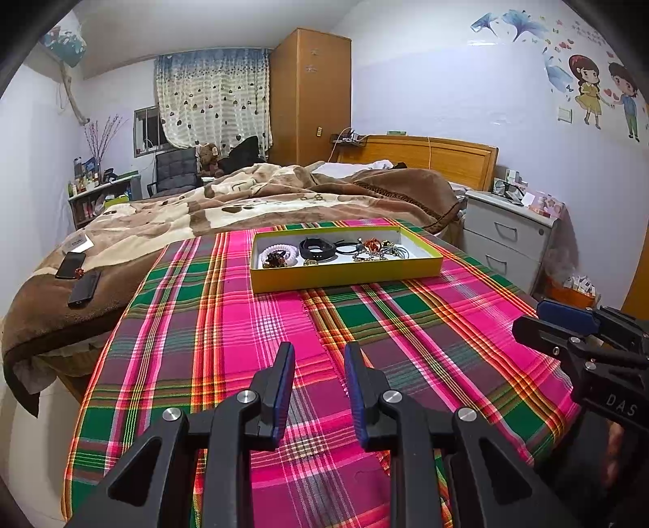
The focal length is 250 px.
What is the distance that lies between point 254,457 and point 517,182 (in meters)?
1.51

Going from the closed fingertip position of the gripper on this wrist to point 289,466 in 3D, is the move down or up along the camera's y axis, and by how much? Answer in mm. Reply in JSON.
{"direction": "down", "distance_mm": 84}

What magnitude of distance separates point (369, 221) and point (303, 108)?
1.81 m

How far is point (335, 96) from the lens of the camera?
5.989 ft

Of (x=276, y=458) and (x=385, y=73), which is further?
(x=385, y=73)

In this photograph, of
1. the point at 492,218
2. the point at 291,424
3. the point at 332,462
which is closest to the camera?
the point at 332,462

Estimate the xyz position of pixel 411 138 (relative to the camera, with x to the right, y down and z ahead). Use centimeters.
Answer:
(62.2, -100.4, 142.6)

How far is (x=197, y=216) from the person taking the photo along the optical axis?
0.82m

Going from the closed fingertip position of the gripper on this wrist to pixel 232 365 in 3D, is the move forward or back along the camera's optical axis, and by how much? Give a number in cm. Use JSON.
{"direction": "forward", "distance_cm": 7.7}

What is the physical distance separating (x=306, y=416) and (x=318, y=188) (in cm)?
128.9

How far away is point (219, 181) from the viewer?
138.3 cm

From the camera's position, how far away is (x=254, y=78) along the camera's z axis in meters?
1.98

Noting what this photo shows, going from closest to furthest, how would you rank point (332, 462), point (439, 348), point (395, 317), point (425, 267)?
point (332, 462)
point (439, 348)
point (395, 317)
point (425, 267)

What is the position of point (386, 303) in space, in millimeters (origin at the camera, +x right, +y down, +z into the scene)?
(80, 23, 300)

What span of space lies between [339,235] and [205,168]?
2385mm

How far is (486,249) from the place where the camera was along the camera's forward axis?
0.86m

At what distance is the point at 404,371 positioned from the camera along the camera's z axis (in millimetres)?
205

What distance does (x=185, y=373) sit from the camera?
192mm

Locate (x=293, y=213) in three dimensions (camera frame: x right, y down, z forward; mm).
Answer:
(-97, -245, 843)

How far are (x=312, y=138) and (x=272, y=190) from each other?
1.14 meters

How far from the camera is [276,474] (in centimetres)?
12.4

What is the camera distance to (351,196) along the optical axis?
3.672 feet

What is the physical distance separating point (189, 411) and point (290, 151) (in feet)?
7.62

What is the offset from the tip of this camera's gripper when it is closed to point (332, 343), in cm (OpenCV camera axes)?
(1.1, 2.3, 10.6)

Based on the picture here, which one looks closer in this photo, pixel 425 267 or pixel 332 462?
pixel 332 462

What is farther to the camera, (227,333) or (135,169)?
(135,169)

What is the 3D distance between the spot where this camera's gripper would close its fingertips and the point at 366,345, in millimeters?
116
